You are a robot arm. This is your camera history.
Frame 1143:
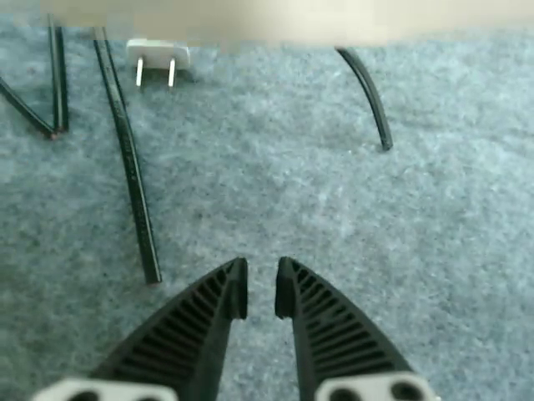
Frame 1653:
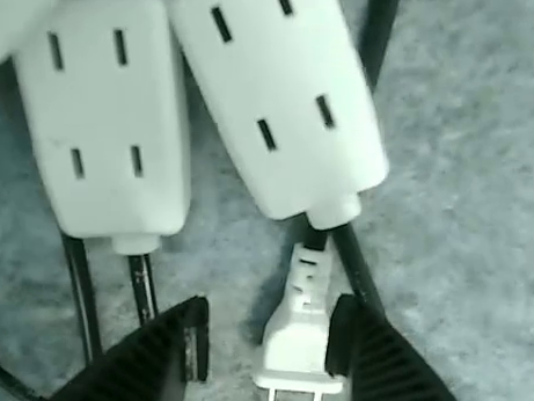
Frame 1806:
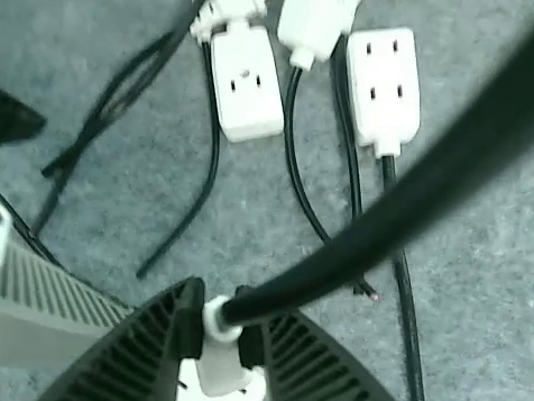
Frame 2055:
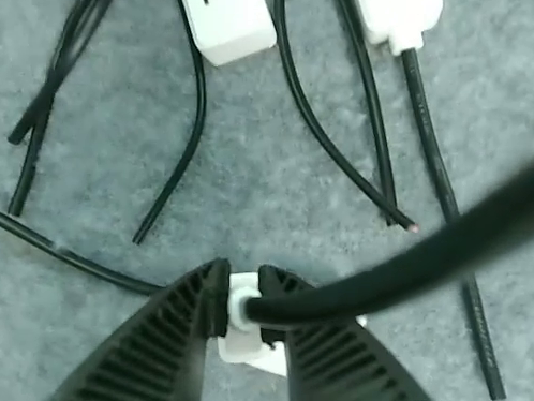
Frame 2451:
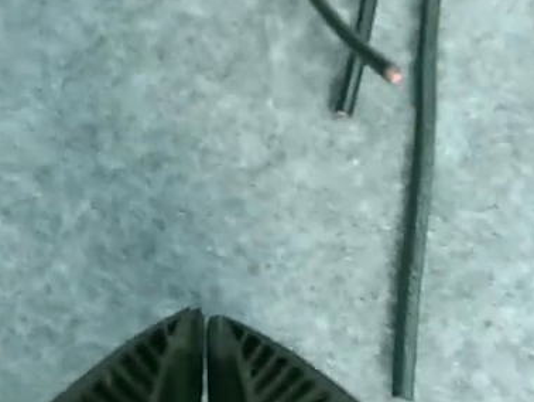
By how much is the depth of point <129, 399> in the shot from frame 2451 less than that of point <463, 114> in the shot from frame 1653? 21 mm
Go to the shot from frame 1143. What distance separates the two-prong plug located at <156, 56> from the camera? 151 mm
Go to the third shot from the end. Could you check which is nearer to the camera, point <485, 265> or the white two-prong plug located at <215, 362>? the white two-prong plug located at <215, 362>
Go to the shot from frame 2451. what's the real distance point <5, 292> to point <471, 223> 111 mm
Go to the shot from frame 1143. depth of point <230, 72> 162 mm
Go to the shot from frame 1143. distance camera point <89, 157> 143 mm
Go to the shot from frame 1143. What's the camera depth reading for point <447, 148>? 170 mm
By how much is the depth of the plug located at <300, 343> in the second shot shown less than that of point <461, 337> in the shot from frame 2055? 38 mm
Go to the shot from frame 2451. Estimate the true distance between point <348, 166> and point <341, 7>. 43 mm
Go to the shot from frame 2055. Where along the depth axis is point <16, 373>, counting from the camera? 207 mm
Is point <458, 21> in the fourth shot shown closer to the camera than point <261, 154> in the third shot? yes
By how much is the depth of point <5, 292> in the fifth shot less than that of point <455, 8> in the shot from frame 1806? 114 mm
